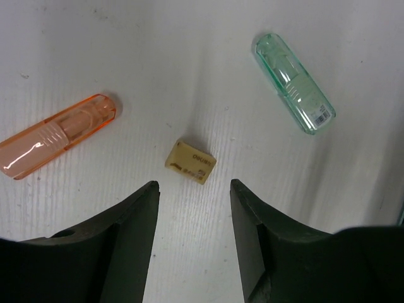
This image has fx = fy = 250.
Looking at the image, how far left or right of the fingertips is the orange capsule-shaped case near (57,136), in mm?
left by 90
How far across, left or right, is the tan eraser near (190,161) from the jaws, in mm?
left by 4
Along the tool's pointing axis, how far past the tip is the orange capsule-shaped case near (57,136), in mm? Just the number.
32
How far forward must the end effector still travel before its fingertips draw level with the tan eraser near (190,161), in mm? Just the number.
32
